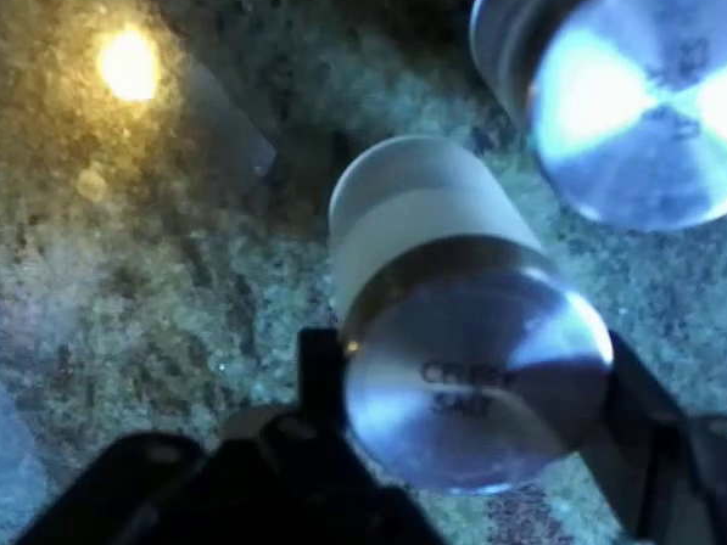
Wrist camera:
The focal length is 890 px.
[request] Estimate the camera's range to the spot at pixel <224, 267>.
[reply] 257 millimetres.
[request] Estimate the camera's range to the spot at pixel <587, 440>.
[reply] 157 millimetres.
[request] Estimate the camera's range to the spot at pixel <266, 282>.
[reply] 259 millimetres.
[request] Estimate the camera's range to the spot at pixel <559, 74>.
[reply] 145 millimetres.
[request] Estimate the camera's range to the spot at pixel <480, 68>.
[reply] 221 millimetres.
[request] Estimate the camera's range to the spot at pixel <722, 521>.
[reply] 101 millimetres.
